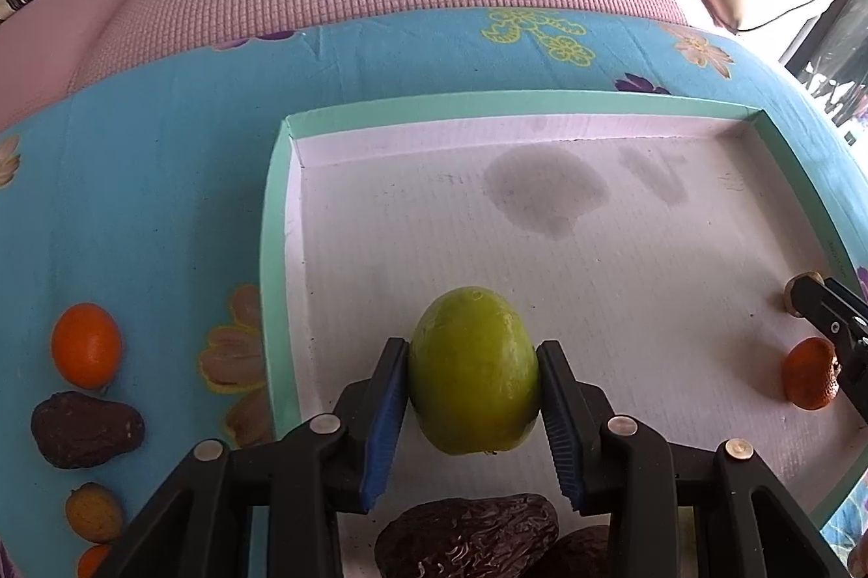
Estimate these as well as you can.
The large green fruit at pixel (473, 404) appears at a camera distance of 10 centimeters.
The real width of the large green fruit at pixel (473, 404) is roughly 4 centimeters.
